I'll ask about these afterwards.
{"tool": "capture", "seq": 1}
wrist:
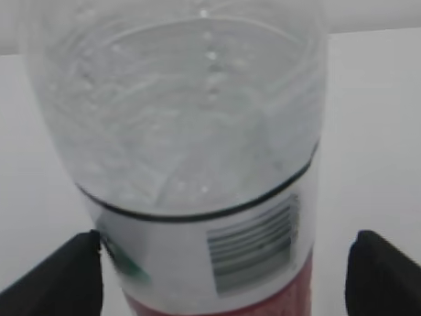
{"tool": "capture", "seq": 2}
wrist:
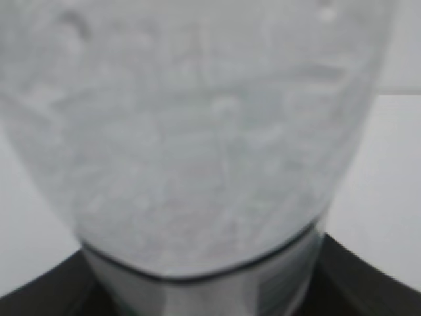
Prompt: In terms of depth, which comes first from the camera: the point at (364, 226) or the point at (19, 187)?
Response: The point at (364, 226)

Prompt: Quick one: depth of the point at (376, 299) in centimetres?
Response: 6.3 cm

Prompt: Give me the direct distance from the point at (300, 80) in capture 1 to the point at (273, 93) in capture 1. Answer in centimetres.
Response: 2.8 cm

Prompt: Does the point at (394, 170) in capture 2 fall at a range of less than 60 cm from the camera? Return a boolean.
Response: True

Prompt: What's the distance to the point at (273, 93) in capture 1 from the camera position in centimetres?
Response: 33.1 cm

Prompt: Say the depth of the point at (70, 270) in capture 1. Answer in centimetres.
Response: 9.6 cm

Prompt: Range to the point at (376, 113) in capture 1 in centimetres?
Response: 30.0 cm

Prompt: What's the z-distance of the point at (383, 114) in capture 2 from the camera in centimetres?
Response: 39.0 cm

